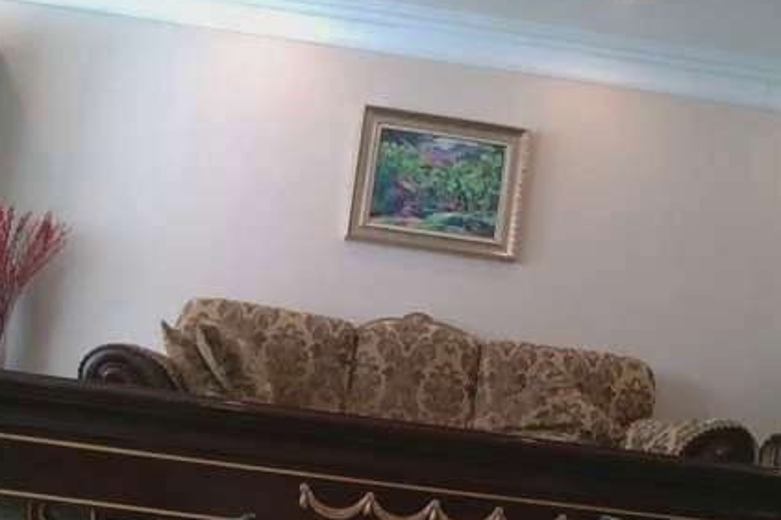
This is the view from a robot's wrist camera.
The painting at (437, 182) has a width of 78.7 cm.
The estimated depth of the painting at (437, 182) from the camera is 343.0 cm.
